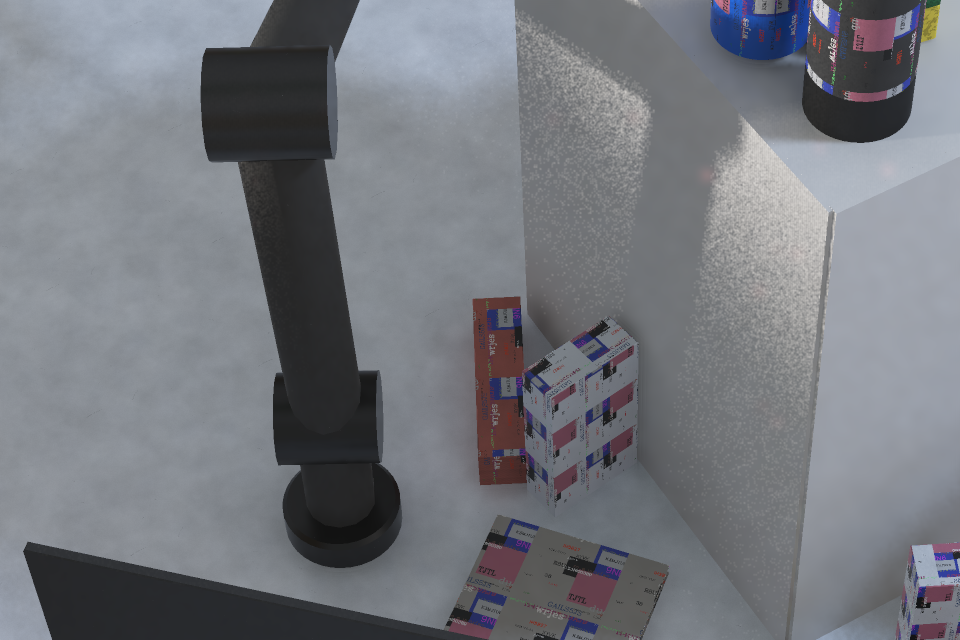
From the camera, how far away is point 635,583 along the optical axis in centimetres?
209.4

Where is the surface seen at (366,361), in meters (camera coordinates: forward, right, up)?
(2.278, -0.106, -0.039)

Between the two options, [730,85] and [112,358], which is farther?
[112,358]

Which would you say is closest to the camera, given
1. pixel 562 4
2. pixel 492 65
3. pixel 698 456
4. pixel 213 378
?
pixel 562 4

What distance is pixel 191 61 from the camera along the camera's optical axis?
8.355 feet

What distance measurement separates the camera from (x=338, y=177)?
243.1cm

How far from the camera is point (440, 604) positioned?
2.102m

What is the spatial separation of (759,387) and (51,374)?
74.5cm

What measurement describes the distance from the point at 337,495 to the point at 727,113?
55.6 centimetres

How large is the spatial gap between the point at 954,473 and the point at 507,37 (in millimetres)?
793

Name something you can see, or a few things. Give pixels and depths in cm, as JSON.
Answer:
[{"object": "box", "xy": [499, 390], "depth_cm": 219.7}]

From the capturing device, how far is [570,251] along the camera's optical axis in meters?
2.127

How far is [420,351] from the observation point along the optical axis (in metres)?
2.283

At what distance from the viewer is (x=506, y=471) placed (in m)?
2.166

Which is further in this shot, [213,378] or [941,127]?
[213,378]

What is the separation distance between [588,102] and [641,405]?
312 millimetres

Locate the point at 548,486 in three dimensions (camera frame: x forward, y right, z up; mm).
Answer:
(2129, 60, -146)

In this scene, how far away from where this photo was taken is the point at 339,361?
1.927 meters
